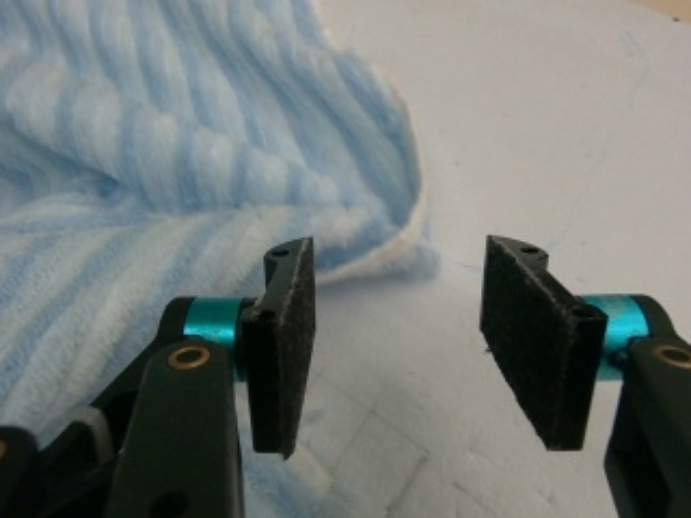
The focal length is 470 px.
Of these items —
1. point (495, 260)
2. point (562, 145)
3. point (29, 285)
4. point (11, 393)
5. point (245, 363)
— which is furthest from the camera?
point (562, 145)

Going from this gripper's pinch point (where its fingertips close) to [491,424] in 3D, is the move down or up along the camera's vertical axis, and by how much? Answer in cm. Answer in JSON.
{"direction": "down", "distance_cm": 4.1}

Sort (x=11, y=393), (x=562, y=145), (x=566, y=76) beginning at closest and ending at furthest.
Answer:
(x=11, y=393), (x=562, y=145), (x=566, y=76)

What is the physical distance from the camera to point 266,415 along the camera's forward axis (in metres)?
0.077

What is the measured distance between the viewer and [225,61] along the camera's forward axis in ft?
0.631

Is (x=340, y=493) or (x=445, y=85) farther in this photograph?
(x=445, y=85)

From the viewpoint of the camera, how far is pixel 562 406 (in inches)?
2.97

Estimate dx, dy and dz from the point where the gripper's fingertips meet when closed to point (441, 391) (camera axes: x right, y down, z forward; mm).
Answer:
(19, 32, 32)

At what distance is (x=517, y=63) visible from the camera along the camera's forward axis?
0.224 metres

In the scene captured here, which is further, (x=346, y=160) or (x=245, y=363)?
(x=346, y=160)

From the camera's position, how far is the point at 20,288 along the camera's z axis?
0.153 metres

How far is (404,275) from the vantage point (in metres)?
0.164

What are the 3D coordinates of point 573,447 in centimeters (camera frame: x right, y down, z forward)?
(3.8, 3.2, 7.8)

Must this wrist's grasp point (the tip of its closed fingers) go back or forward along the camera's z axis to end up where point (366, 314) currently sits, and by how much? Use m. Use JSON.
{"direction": "forward", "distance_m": 0.044}

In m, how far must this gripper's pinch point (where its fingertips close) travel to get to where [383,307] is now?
0.047

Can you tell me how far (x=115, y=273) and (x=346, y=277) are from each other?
0.254 ft

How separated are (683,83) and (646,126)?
1.55 inches

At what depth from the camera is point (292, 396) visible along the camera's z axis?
0.082 meters

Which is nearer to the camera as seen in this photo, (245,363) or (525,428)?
(245,363)

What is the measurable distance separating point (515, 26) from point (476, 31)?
0.84 inches

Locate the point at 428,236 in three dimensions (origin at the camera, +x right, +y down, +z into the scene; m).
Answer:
(0.031, -0.008, 0.173)

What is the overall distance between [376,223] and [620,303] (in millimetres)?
99

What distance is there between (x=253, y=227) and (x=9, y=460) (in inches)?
4.63

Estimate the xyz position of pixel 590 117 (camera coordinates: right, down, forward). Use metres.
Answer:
(0.109, -0.063, 0.206)

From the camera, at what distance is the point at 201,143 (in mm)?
174

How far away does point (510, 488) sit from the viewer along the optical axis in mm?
130

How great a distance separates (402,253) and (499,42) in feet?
0.450
